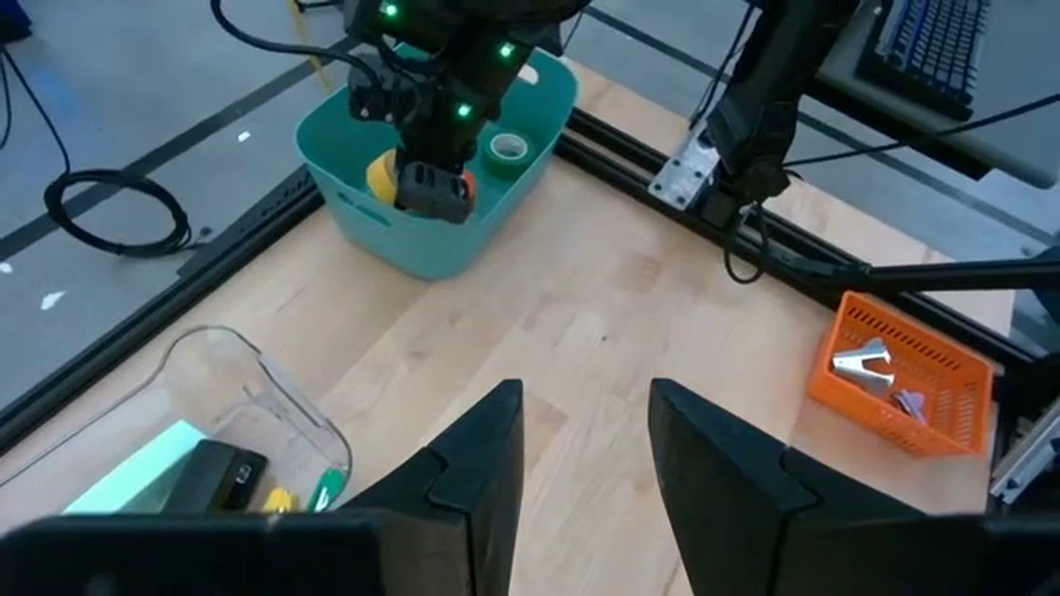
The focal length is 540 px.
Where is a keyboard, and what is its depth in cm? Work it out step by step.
Location: (921, 50)
Endpoints: (868, 42), (978, 61)
Span in pixels = sqrt((978 - 868)^2 + (61 - 42)^2) = 112 px
Real span ≈ 16.6 cm
Depth = focal length * real span / span in pixels = 540 * 16.6 / 112 = 80.0 cm
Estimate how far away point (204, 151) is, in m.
1.723
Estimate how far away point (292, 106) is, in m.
1.890
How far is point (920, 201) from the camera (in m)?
1.919
